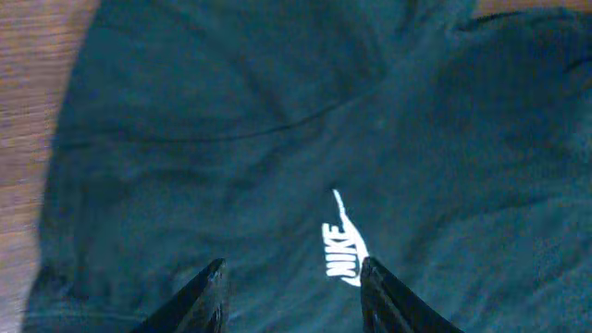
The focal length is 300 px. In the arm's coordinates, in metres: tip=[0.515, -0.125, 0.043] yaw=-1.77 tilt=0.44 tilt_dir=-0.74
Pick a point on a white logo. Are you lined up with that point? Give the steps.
White logo: at (344, 250)
Where the gripper would land: (270, 228)
Gap right in the picture ≈ 0.037 m
Gap up in the picture ≈ -0.012 m
Picture right, in the arm's axes = (cos(yaw), sin(yaw)) = (cos(-1.77), sin(-1.77)) = (-0.198, -0.980)
Picture up, in the arm's axes = (-sin(yaw), cos(yaw)) = (0.980, -0.198)
Move = gap right × picture right + gap up × picture up = 0.037 × (-0.198, -0.980) + (-0.012) × (0.980, -0.198) = (-0.019, -0.034) m
Goal = tip + move = (0.515, -0.125) + (-0.019, -0.034) = (0.496, -0.159) m
Distance to move = √((-0.019)² + (-0.034)²) = 0.039 m
Lined up (within 0.02 m)? 0.039 ≥ 0.02, so no
